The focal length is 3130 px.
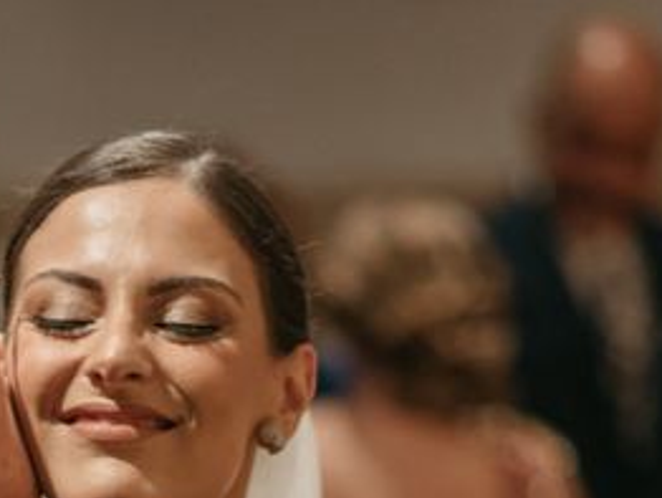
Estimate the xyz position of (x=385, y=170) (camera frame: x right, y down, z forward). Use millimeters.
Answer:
(137, -198, 7913)

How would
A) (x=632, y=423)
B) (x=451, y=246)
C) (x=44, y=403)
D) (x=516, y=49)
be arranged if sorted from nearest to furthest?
1. (x=44, y=403)
2. (x=451, y=246)
3. (x=632, y=423)
4. (x=516, y=49)

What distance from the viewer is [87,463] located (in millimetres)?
2764

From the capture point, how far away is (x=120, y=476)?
277 cm

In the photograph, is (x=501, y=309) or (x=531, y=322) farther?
(x=531, y=322)

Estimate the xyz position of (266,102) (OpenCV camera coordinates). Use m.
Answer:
(-0.16, -0.37, 7.89)

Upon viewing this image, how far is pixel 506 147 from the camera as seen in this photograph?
7924mm

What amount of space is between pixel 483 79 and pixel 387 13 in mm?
294

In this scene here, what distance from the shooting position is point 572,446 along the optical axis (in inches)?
241

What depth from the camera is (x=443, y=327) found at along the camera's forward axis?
4.97m

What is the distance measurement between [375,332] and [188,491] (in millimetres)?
2190

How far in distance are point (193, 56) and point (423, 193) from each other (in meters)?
0.68

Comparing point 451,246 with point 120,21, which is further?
point 120,21

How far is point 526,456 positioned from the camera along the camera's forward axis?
513 centimetres

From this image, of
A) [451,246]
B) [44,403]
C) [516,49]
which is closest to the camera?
[44,403]

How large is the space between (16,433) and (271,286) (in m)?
0.39

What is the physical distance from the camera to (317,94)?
7.91 meters

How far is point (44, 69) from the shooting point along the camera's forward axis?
7877 millimetres

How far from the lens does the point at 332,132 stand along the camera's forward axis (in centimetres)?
790

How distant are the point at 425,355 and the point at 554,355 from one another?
122 cm

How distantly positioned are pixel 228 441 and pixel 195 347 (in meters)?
0.09

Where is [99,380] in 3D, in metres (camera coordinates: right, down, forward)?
(-0.21, 0.12, 2.78)

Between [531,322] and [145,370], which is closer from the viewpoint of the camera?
[145,370]
